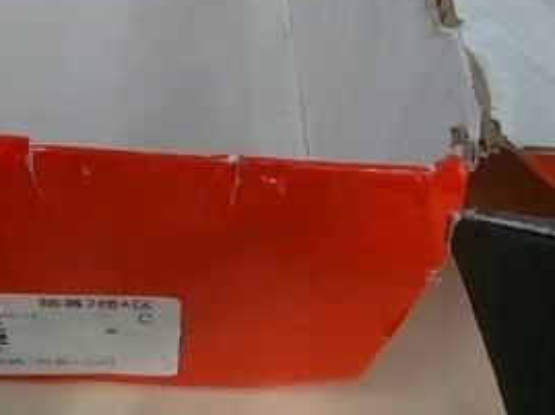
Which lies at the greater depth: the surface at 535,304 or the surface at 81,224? the surface at 81,224
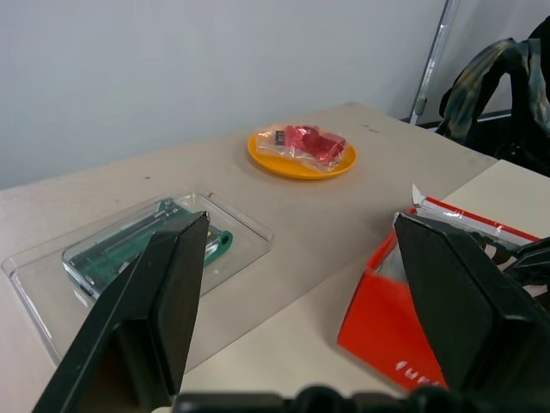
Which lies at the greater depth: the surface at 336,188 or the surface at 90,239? the surface at 336,188
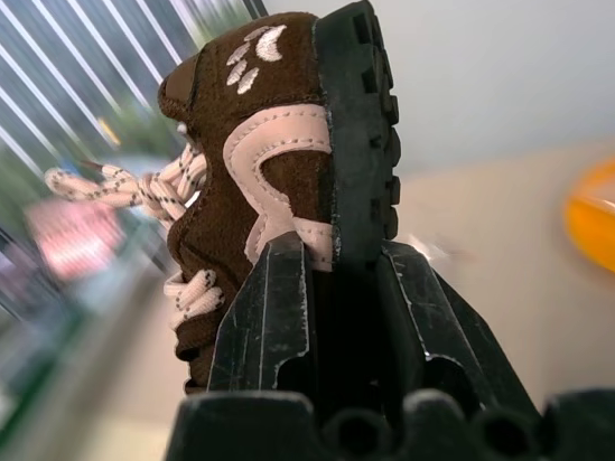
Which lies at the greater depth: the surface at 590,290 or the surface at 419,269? the surface at 590,290
